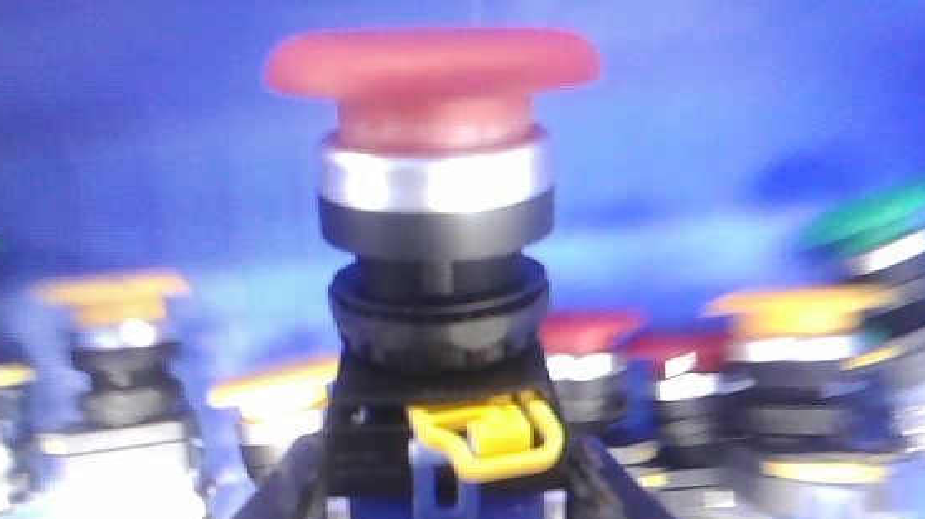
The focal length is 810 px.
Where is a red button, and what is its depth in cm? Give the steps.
Location: (413, 88)
Opposite edges: (431, 28), (433, 150)
Size in the image = sqrt((433 - 431)^2 + (150 - 28)^2) = 122 px
Actual size: about 1.5 cm
Depth = focal length * actual size / size in the image = 810 * 1.5 / 122 = 10.0 cm
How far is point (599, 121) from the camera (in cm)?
24.8
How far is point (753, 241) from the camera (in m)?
0.269
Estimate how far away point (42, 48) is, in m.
0.226
